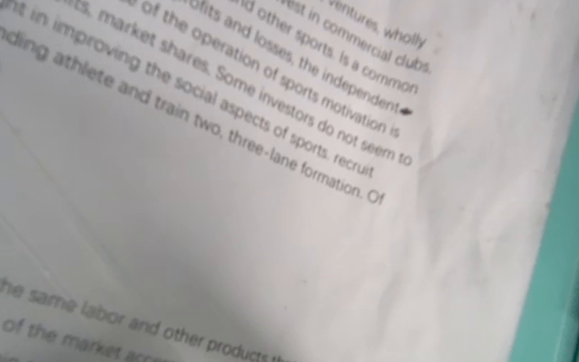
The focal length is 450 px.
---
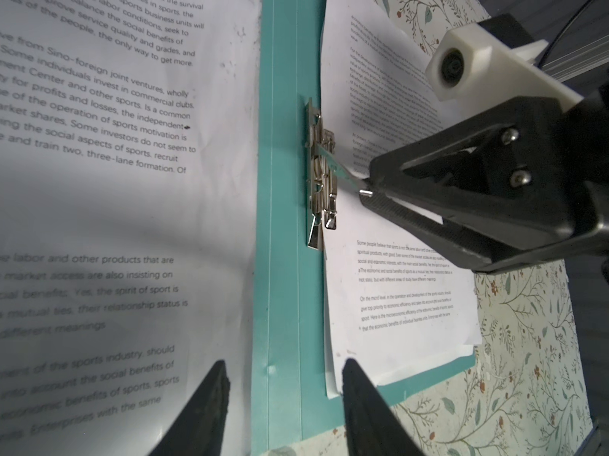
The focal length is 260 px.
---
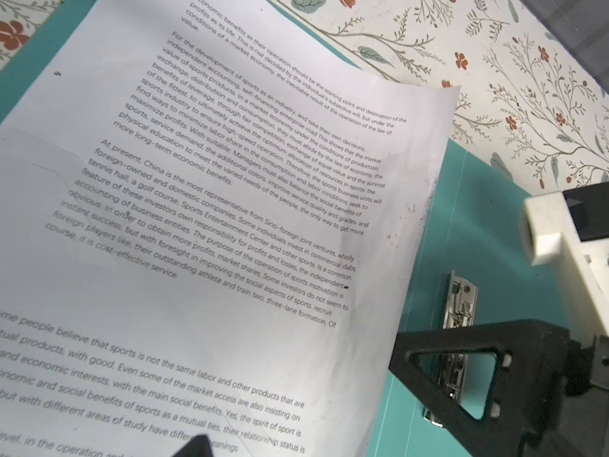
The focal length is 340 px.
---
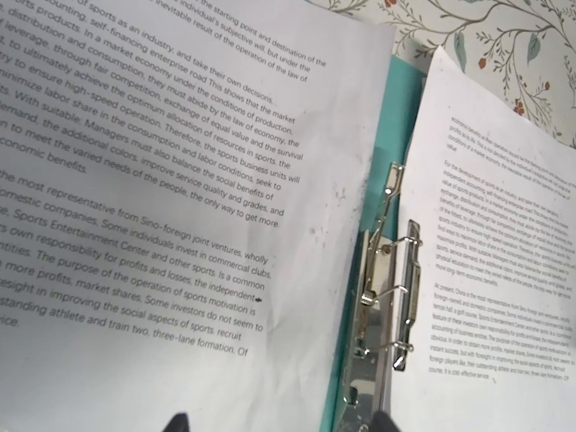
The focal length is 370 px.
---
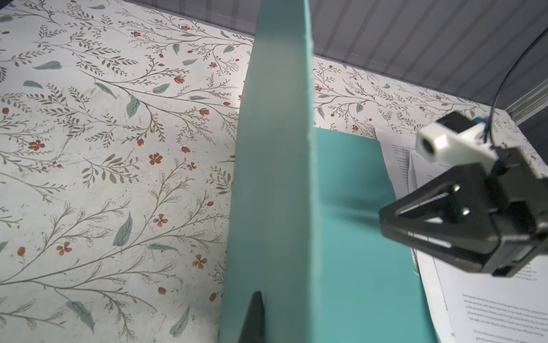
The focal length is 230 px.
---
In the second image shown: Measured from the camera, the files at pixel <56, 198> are 0.096 m away.
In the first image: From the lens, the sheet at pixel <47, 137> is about 0.091 m away.
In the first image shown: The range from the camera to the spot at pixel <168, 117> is 0.100 m.
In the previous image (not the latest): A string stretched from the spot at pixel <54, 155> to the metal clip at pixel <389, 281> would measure 0.167 m.
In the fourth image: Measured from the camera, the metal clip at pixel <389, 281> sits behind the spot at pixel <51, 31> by 0.061 m.
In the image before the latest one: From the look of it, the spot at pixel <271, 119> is 0.183 m from the camera.
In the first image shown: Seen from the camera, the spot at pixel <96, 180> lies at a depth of 0.093 m.
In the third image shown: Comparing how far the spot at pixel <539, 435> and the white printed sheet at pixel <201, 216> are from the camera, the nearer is the spot at pixel <539, 435>.
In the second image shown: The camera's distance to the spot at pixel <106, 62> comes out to 0.113 m.
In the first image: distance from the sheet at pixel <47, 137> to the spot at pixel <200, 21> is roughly 0.040 m
